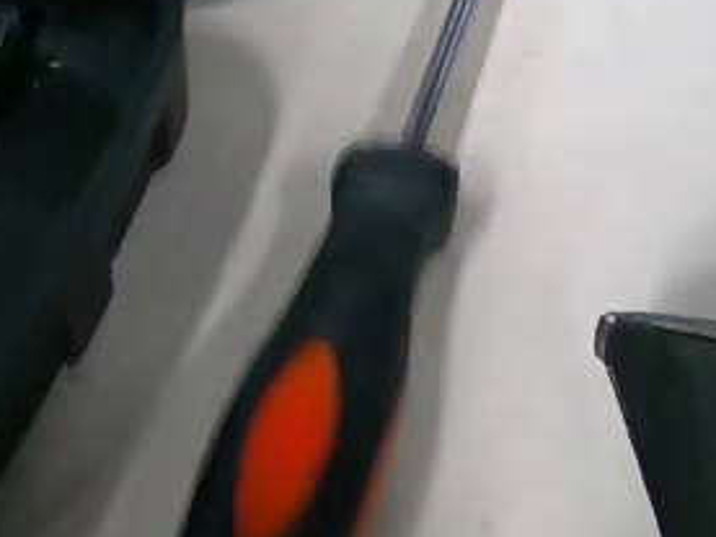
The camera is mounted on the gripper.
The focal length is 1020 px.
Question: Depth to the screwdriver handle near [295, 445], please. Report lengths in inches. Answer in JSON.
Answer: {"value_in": 5.7}

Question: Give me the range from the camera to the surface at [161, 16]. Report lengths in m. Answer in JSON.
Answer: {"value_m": 0.185}

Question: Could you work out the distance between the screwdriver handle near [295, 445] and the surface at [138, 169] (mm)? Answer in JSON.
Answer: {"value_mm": 55}

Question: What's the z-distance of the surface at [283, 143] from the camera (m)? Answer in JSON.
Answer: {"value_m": 0.194}

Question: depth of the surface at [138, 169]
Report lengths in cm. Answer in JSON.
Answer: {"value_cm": 16.8}

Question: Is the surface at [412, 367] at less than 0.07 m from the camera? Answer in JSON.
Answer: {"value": false}

